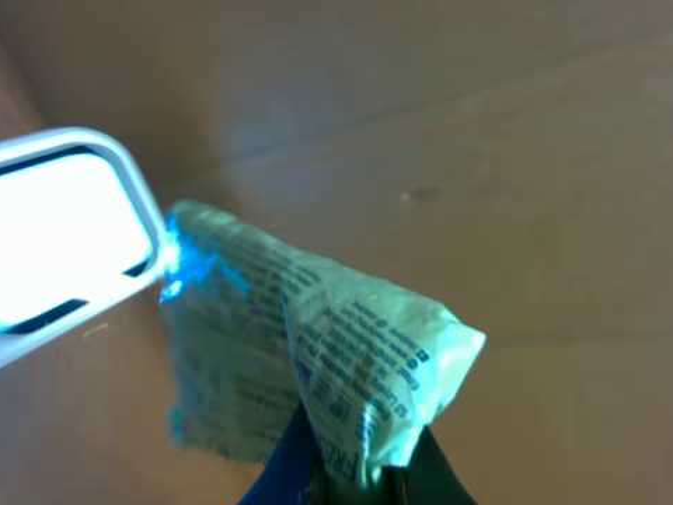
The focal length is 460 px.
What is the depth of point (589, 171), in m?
0.21
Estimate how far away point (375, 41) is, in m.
0.21
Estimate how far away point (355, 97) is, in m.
0.23
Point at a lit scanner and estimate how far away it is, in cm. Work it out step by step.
Location: (25, 230)
Edge pixels: (5, 140), (53, 339)
Apparent size = sqrt((53 - 5)**2 + (339 - 140)**2) = 205 px
Physical size ~ 9.1 cm
Distance = focal length * physical size / apparent size = 460 * 9.1 / 205 = 20.4 cm
